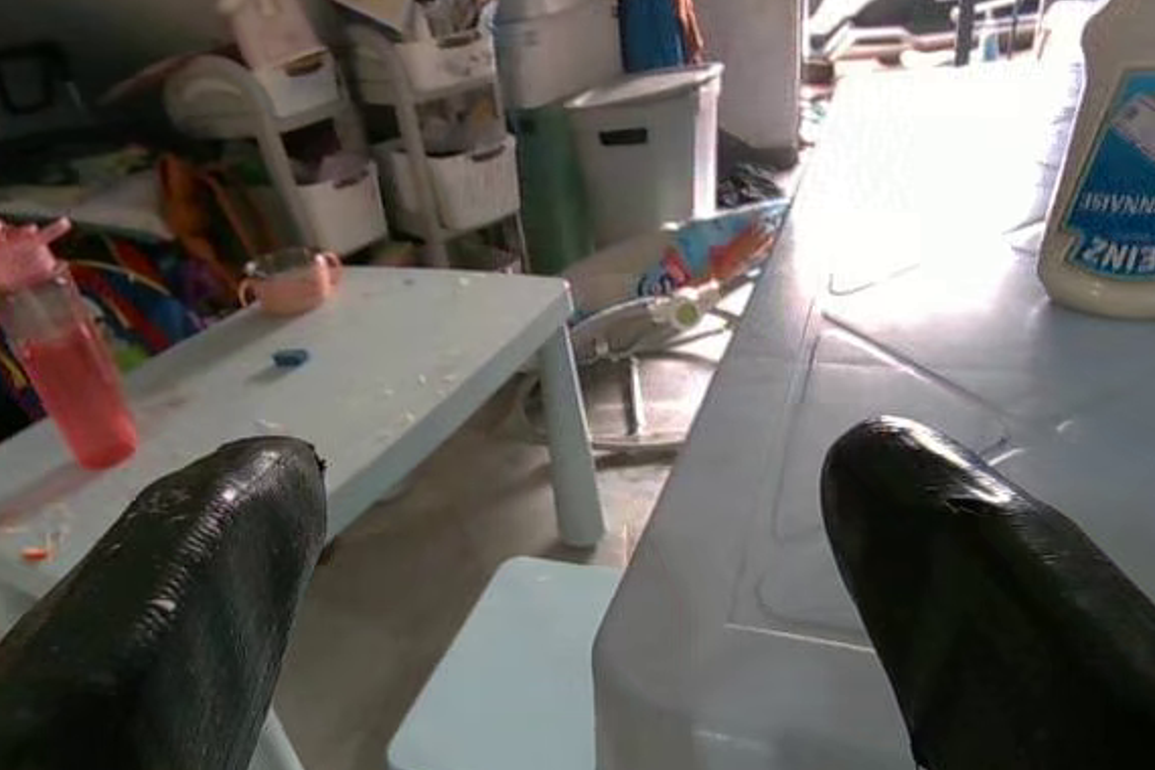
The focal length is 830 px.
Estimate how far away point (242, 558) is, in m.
0.078
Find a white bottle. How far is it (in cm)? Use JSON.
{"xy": [1107, 242], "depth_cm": 28.3}
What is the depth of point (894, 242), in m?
0.397
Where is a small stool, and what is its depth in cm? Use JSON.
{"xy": [505, 758], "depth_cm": 71.3}
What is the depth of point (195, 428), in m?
0.958
